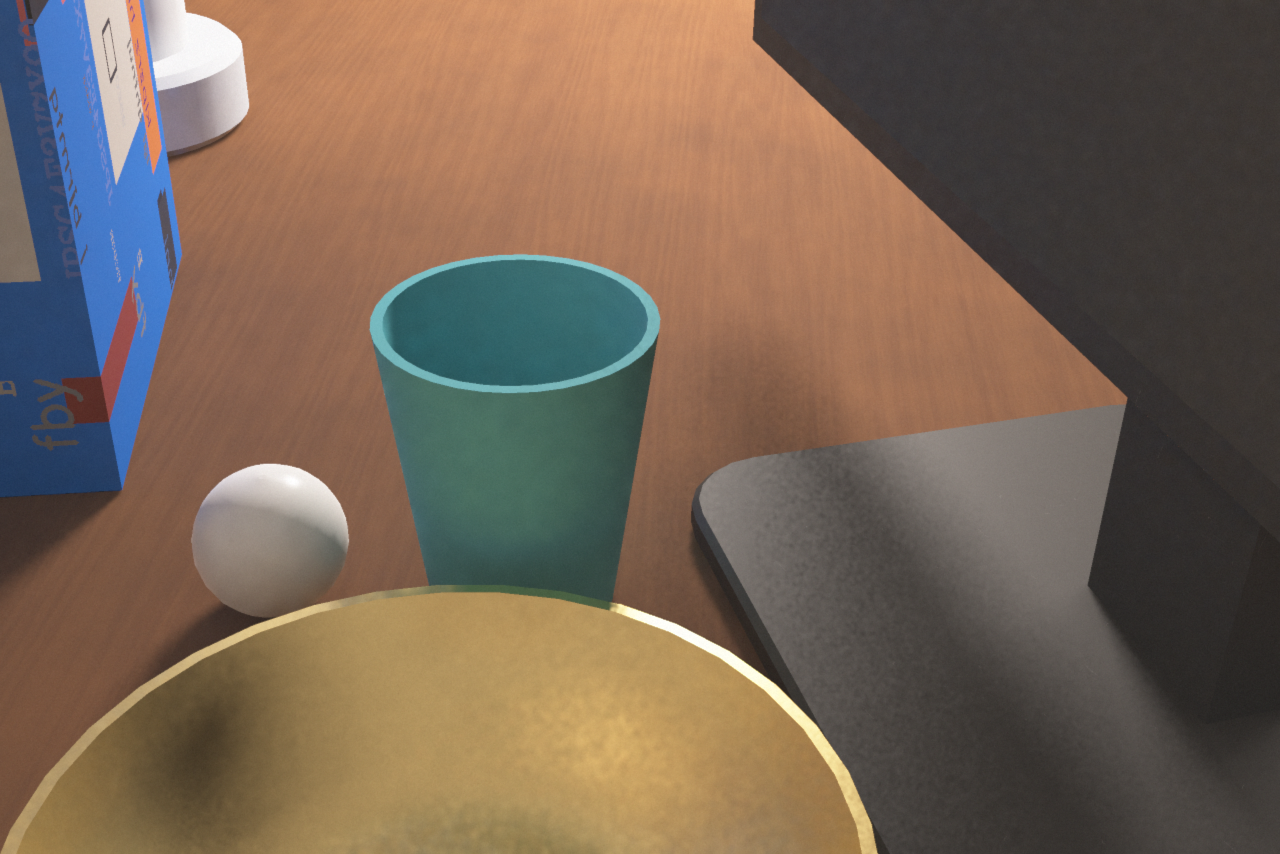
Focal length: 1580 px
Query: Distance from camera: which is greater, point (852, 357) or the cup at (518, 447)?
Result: point (852, 357)
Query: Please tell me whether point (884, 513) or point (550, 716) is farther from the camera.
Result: point (884, 513)
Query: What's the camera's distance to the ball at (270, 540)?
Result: approx. 39.3 centimeters
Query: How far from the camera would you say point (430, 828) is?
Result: approx. 35.0 centimeters
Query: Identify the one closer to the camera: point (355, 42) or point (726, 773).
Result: point (726, 773)
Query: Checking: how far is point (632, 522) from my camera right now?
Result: approx. 45.6 centimeters
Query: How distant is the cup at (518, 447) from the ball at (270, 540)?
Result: approx. 7.3 centimeters
